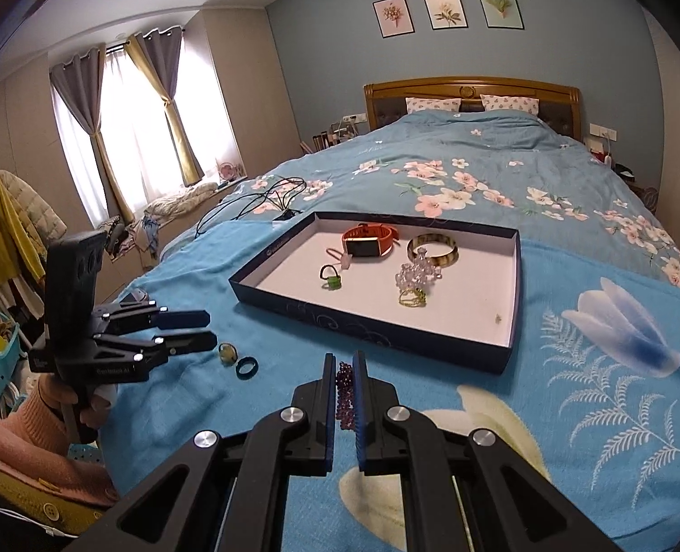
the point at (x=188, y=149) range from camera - 2.109 m
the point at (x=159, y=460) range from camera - 0.159 m
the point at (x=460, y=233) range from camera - 0.319 m
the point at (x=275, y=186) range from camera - 1.110 m
